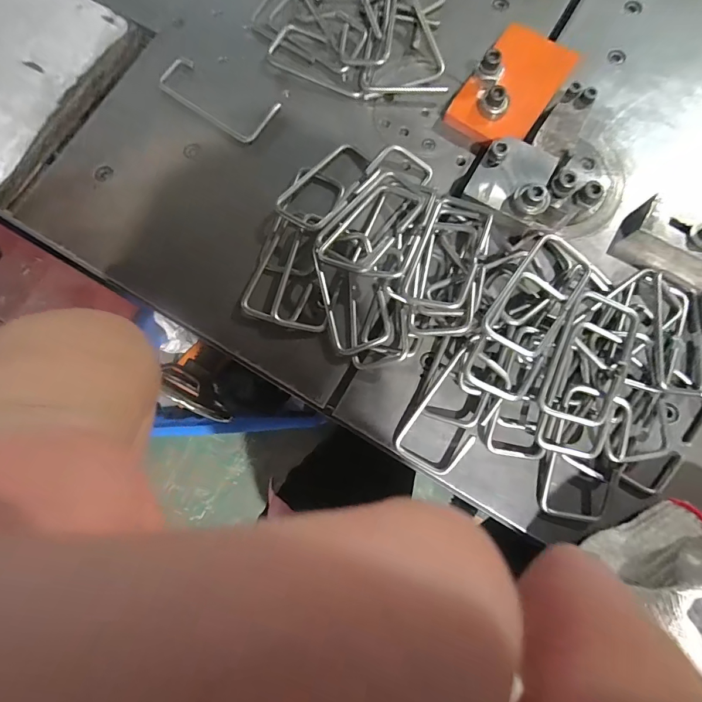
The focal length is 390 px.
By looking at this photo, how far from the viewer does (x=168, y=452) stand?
3.821ft

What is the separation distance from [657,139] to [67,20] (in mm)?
615

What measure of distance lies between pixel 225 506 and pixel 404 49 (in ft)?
3.679

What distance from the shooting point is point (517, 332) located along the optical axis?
319 millimetres

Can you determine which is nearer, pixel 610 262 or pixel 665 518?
pixel 665 518

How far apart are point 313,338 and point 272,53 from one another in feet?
0.971

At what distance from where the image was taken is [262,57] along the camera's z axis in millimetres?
398

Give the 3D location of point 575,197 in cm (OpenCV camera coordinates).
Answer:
(19.0, -13.0, 33.3)

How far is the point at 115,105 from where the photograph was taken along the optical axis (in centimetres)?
38.6

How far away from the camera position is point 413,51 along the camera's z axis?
400 millimetres

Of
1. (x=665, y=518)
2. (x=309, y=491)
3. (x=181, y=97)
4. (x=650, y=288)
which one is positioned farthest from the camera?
(x=309, y=491)

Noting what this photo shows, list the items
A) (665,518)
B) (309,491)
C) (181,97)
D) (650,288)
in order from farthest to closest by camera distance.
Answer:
(309,491), (181,97), (650,288), (665,518)

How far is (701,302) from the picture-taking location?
0.337m

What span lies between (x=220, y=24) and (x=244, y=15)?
27 mm

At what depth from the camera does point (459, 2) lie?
0.421m

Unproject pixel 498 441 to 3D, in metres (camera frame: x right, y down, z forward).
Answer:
(0.124, 0.076, 0.332)

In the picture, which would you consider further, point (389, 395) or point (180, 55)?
point (180, 55)

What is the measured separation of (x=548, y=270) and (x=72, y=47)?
1.740ft

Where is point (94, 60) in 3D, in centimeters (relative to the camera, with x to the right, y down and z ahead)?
(-26.9, -30.4, 41.2)

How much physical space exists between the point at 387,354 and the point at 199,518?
1.019m

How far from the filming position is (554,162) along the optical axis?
0.342 m

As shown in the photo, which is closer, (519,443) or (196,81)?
(519,443)

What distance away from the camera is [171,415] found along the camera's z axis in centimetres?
101.5
